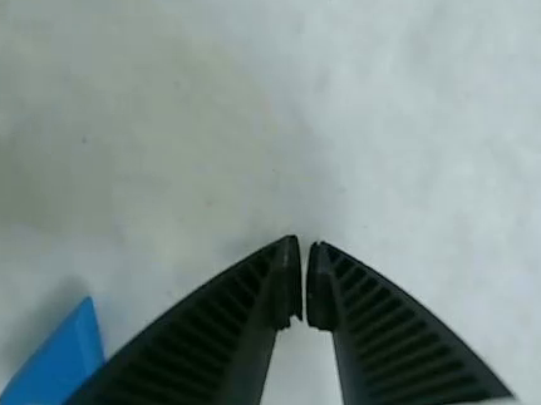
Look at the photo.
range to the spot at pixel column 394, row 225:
11.7 cm.
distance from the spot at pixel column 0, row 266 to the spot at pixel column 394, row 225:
8.9 cm.
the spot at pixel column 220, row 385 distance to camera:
8.6 cm.
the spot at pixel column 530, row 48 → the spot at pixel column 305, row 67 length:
4.2 cm.
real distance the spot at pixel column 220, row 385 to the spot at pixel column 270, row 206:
4.3 cm.
